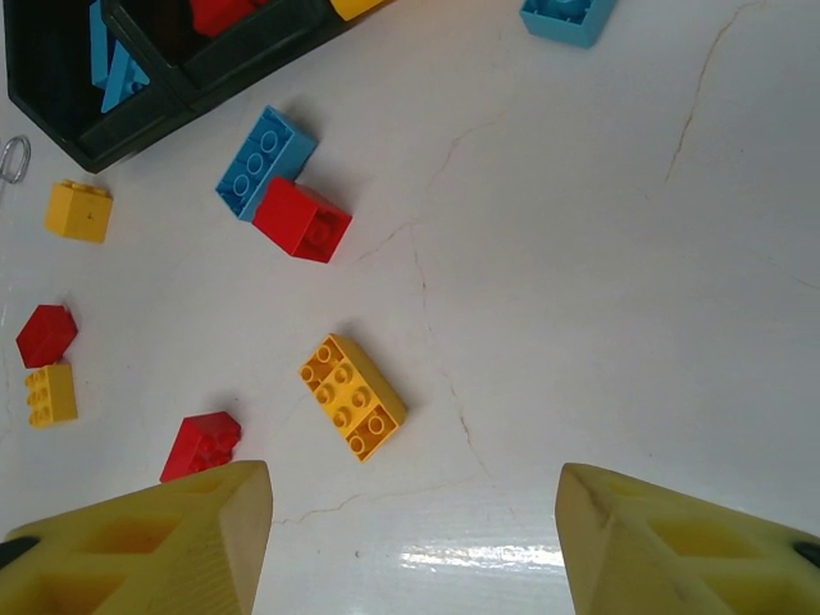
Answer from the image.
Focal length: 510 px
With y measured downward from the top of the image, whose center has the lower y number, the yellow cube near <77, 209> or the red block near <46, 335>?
The yellow cube.
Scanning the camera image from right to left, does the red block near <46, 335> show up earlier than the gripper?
No.
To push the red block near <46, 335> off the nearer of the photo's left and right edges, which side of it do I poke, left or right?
Right.
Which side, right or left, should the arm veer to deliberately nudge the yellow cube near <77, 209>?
Left.
